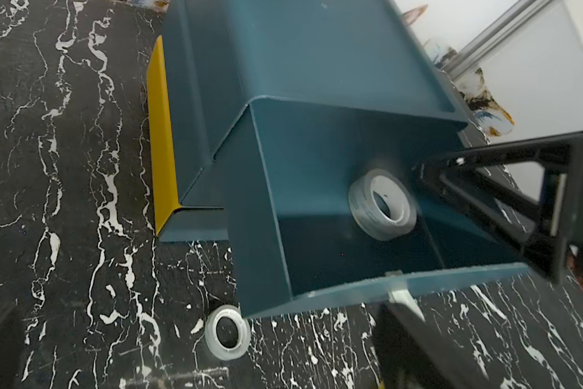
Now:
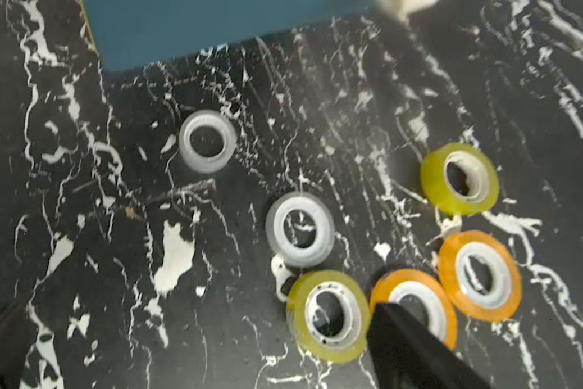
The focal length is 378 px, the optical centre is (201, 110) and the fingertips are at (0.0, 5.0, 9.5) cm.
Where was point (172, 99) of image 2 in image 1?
[204, 287]
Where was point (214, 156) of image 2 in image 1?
[232, 347]
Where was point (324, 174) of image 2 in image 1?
[309, 381]
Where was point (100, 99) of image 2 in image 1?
[151, 273]
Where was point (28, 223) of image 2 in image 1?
[80, 378]
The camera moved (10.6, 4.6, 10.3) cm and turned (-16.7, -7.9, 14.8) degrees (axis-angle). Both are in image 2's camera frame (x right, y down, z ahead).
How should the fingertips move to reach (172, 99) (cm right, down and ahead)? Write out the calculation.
Same point in image 1: (204, 287)
Lens distortion: small
Corrected for the turn = (204, 287) rotated by (16.7, 7.9, -14.8) degrees = (283, 156)
Parallax in x = 283 − 172 = 111 px
Pixels from centre = 283 − 201 = 82 px
Depth = (focal length × move right − pixels from centre × move ahead) ÷ parallax = (378 × 10.6 − 82 × 10.3) ÷ 111 = (4006.8 − 844.6) ÷ 111 = 3162.2 ÷ 111 = 28.5 cm
Right of the camera = (x − centre x) × depth ÷ focal length = (172 − 201) × 28.5 ÷ 378 = -2.2 cm
Down from the camera = (y − centre y) × depth ÷ focal length = (99 − 110) × 28.5 ÷ 378 = -0.8 cm
From the fingertips = (right, down, depth) − fingertips = (-2.2, -0.8, 28.5) − (0.0, 5.0, 9.5) = (-2.2, -5.8, 19.0) cm
Is that point where the fingertips would close? no
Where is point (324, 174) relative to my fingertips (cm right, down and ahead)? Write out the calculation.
Same point in image 1: (309, 381)
Lens distortion: small
Corrected for the turn = (309, 381) rotated by (16.7, 7.9, -14.8) degrees = (397, 213)
Parallax in x = 397 − 324 = 73 px
Pixels from centre = 397 − 201 = 196 px
Depth = (focal length × move right − pixels from centre × move ahead) ÷ parallax = (378 × 10.6 − 196 × 10.3) ÷ 73 = (4006.8 − 2018.8) ÷ 73 = 1988 ÷ 73 = 27.2 cm
Right of the camera ≈ 8.9 cm
Down from the camera ≈ 4.3 cm
From the fingertips = (right, down, depth) − fingertips = (8.9, 4.3, 27.2) − (0.0, 5.0, 9.5) = (8.9, -0.7, 17.7) cm
Is that point where the fingertips would close? no
